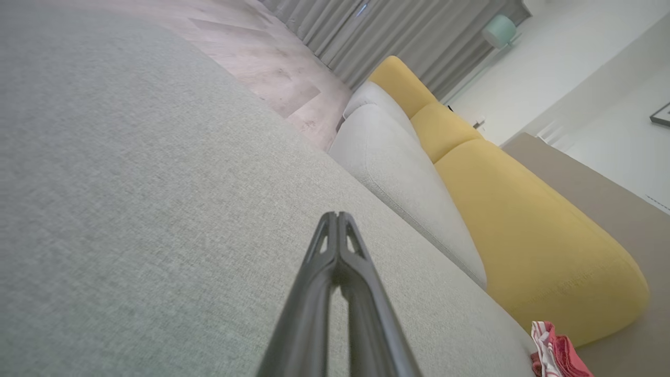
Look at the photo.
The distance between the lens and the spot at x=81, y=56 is 0.2 m.
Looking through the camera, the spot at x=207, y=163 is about 0.2 m away.
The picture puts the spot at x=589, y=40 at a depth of 1.7 m.
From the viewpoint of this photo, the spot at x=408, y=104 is 2.7 m away.
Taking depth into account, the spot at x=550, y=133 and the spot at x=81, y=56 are 2.1 m apart.
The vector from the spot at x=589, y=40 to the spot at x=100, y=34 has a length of 2.7 m.
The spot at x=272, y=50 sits 2.0 m from the camera.
